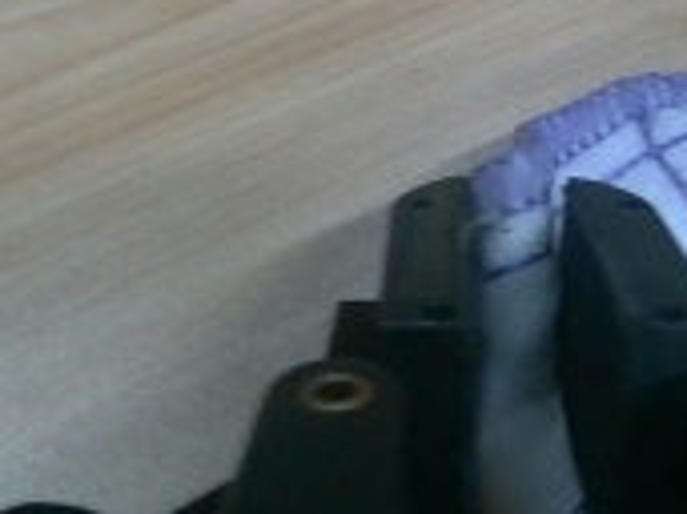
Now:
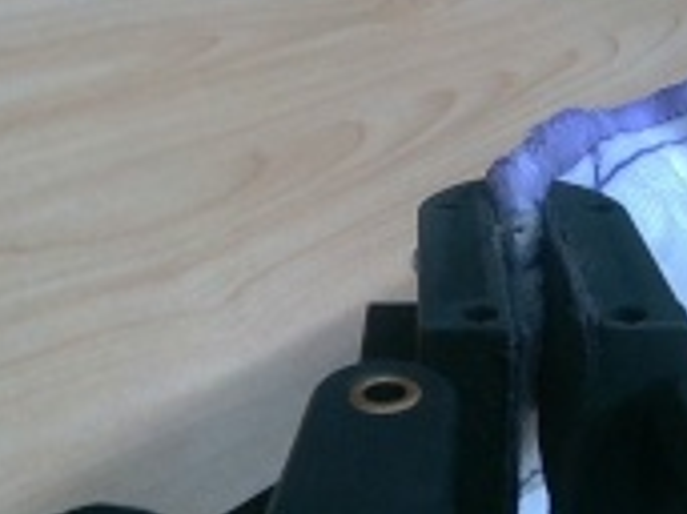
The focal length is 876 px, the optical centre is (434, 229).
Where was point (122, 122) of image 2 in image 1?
out of view
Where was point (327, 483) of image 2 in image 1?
on the gripper
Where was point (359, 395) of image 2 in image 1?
on the gripper
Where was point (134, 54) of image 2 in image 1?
out of view
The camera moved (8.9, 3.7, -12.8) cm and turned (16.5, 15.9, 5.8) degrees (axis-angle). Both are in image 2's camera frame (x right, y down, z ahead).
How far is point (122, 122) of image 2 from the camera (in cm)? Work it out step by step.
Same point in image 1: out of view, so can't triangulate
Depth ≈ 27.8 cm
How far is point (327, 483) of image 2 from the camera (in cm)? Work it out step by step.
Same point in image 1: it moves with the camera, so can't triangulate
Depth ≈ 6.0 cm
